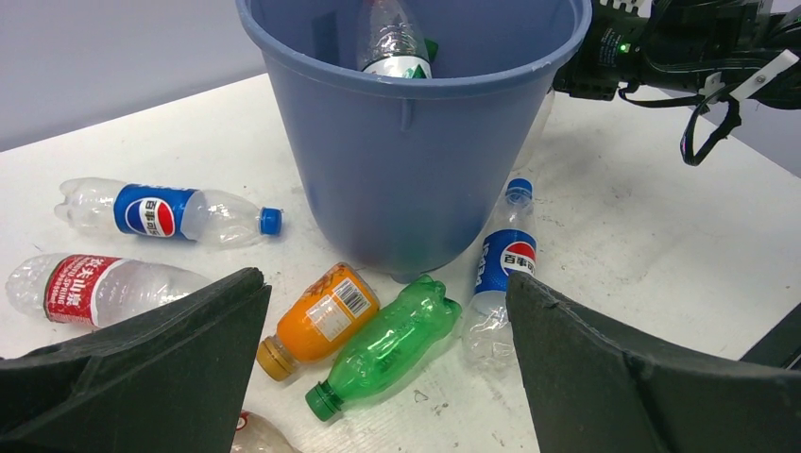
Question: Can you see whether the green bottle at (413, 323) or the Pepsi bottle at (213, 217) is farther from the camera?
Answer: the Pepsi bottle

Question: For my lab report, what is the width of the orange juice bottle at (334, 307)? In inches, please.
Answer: 2.2 inches

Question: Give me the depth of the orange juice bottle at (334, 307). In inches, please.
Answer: 14.6 inches

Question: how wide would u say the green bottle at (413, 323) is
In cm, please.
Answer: 5.5 centimetres

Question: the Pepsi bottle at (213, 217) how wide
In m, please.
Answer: 0.054 metres

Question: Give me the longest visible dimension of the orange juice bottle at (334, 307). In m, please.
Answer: 0.118 metres

